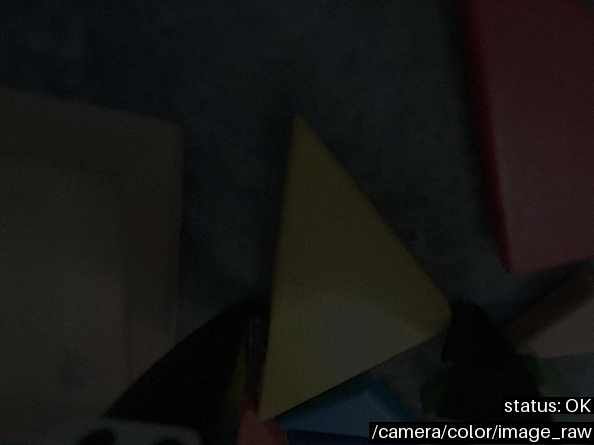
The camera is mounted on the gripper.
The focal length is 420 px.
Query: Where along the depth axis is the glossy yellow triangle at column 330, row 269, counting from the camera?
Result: 0.097 meters
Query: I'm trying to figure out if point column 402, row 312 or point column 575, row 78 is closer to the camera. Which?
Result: point column 575, row 78
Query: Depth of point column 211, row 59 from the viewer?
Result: 0.078 meters
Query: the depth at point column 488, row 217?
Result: 0.097 meters
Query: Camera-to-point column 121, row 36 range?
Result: 0.076 meters
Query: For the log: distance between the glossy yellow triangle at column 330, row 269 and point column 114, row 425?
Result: 0.051 meters
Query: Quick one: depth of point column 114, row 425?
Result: 0.070 meters
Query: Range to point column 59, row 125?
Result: 0.078 meters
